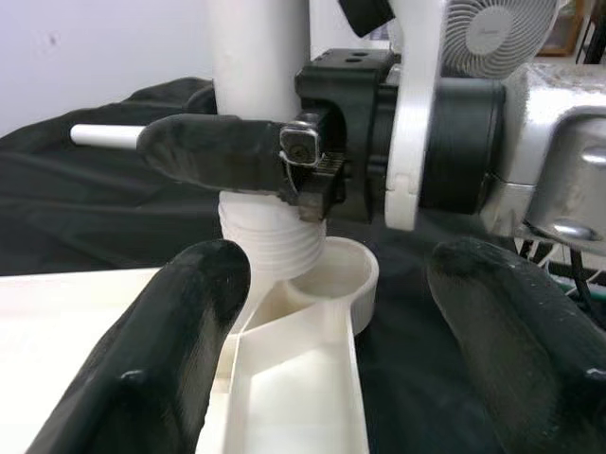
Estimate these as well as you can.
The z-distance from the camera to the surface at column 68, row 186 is 0.356 meters.
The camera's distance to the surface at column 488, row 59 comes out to 0.627 meters.
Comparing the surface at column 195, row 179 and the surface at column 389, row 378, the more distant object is the surface at column 389, row 378.
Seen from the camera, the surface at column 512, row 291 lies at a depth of 0.068 meters.
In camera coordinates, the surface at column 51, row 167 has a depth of 0.392 meters.
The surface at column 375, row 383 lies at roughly 0.184 meters from the camera.
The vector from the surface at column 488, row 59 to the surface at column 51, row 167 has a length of 0.647 meters.
